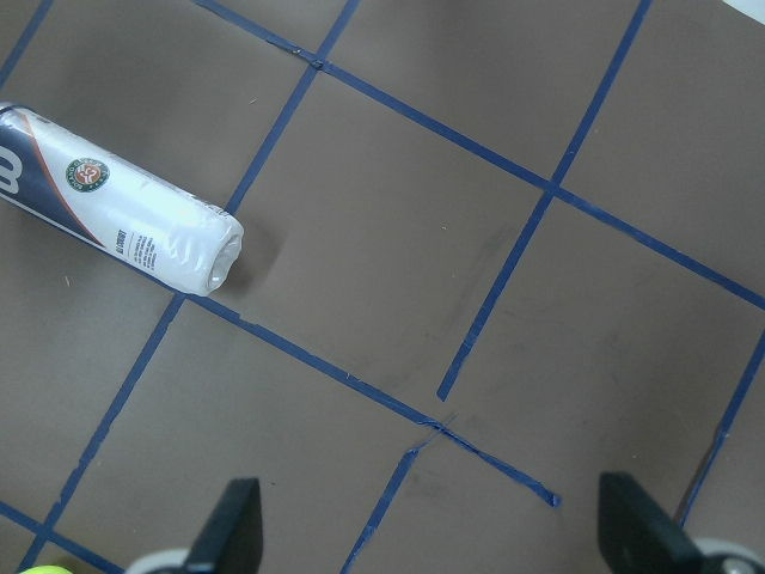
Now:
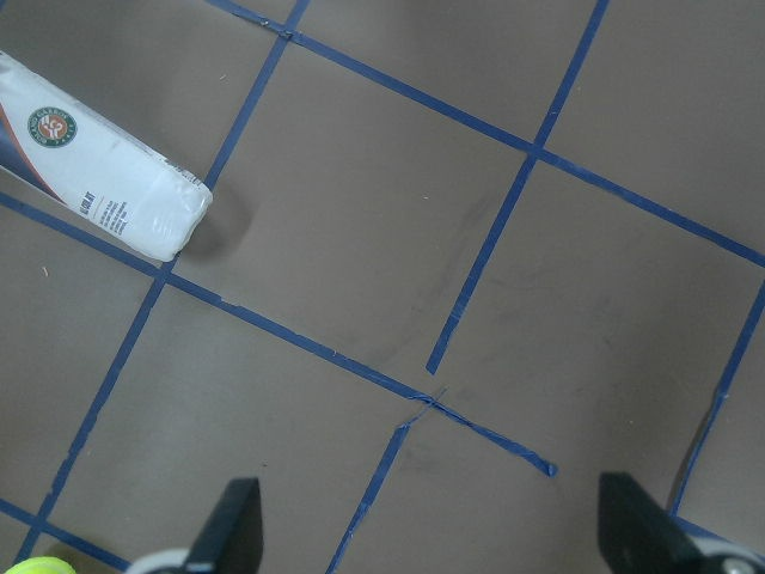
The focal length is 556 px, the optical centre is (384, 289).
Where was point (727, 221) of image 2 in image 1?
[733, 265]
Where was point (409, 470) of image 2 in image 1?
[415, 495]
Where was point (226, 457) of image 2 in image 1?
[236, 473]
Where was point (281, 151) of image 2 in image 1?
[306, 175]
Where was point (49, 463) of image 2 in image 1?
[59, 471]
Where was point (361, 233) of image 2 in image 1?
[380, 259]
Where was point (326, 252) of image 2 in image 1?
[345, 276]
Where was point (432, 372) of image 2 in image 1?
[442, 398]
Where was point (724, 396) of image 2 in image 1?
[725, 435]
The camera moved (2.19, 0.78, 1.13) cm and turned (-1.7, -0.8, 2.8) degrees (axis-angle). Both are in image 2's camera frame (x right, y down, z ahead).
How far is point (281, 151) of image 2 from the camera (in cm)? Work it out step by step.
Match in image 1: (306, 175)
Lens distortion: small
Corrected for the turn = (306, 175) rotated by (1.7, 0.8, -2.8) degrees = (308, 162)
Parallax in x = 308 - 281 = 27 px
Pixels from centre = 308 - 384 = -76 px
Depth = (focal length · move right - pixels from centre · move ahead) / parallax = (556 · 2.19 - (-76) · 1.13) / 27 = (1217.64 - (-85.88)) / 27 = 1303.52 / 27 = 48.3 cm
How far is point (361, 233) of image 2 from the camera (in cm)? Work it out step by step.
Match in image 1: (380, 259)
Lens distortion: small
Corrected for the turn = (380, 259) rotated by (1.7, 0.8, -2.8) degrees = (386, 242)
Parallax in x = 386 - 361 = 25 px
Pixels from centre = 386 - 384 = 2 px
Depth = (focal length · move right - pixels from centre · move ahead) / parallax = (556 · 2.19 - 2 · 1.13) / 25 = (1217.64 - 2.26) / 25 = 1215.38 / 25 = 48.6 cm
